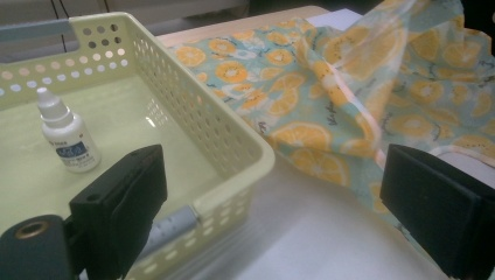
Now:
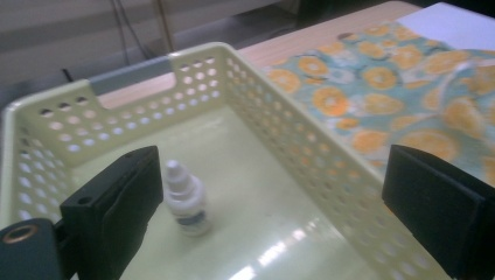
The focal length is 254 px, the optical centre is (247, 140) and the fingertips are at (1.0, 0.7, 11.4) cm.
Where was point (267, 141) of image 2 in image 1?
[169, 106]
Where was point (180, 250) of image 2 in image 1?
[63, 184]
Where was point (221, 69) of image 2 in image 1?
[127, 38]
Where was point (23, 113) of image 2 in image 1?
out of view
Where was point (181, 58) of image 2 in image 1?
[82, 23]
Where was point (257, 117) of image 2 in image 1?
[160, 85]
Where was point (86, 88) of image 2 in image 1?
out of view
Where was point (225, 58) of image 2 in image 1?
[129, 28]
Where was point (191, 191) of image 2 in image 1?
[68, 120]
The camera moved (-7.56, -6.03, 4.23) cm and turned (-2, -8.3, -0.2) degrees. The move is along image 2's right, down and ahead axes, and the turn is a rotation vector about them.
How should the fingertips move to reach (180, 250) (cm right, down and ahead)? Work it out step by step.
Match in image 1: (63, 184)
Lens distortion: small
With the camera's turn undone = (63, 184) rotated by (2, 8.3, 0.2) degrees = (115, 171)
Shift in y = 171 - 250 = -79 px
Pixels from centre = 171 - 140 = 31 px
Depth = (focal length * move down - pixels from centre * move ahead) / shift = (254 * (-6.03) - 31 * 4.23) / (-79) = (-1531.62 - 131.13) / (-79) = -1662.75 / (-79) = 21.0 cm
Right of the camera = (x - centre x) * depth / focal length = (180 - 247) * 21.0 / 254 = -5.5 cm
Down from the camera = (y - centre y) * depth / focal length = (250 - 140) * 21.0 / 254 = 9.1 cm
Offset = (right, down, depth) - fingertips = (-5.5, 9.1, 21.0) - (1.0, 0.7, 11.4) = (-6.5, 8.4, 9.6) cm
Between the fingers? no
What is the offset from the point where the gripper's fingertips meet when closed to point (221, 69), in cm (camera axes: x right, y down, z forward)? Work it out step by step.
Match in image 1: (127, 38)
Lens distortion: small
With the camera's turn undone = (127, 38) rotated by (2, 8.3, 0.2) degrees = (168, 33)
Shift in x = 168 - 221 = -53 px
Pixels from centre = 168 - 247 = -79 px
Depth = (focal length * move right - pixels from centre * move ahead) / shift = (254 * (-7.56) - (-79) * 4.23) / (-53) = (-1920.24 - (-334.17)) / (-53) = -1586.07 / (-53) = 29.9 cm
Right of the camera = (x - centre x) * depth / focal length = (221 - 247) * 29.9 / 254 = -3.1 cm
Down from the camera = (y - centre y) * depth / focal length = (69 - 140) * 29.9 / 254 = -8.4 cm
Offset = (right, down, depth) - fingertips = (-3.1, -8.4, 29.9) - (1.0, 0.7, 11.4) = (-4.1, -9.1, 18.5) cm
Between the fingers? no
